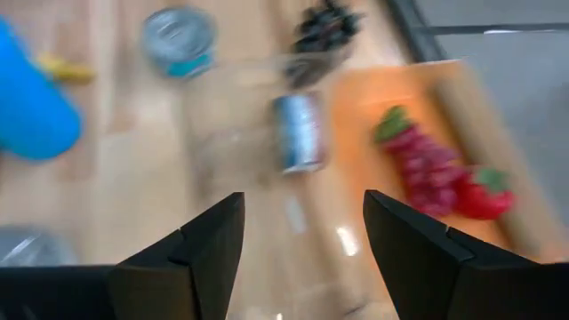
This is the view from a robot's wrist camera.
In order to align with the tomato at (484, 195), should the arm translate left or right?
right

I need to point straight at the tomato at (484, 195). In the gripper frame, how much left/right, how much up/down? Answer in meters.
right 0.209 m and down 0.092 m

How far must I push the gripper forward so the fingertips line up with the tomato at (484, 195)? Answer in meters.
around 0.183 m

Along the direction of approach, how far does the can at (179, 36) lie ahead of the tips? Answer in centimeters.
around 28.3 cm

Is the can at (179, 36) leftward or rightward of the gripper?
left

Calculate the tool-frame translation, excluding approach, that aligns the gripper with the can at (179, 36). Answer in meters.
left 0.138 m and up 0.071 m

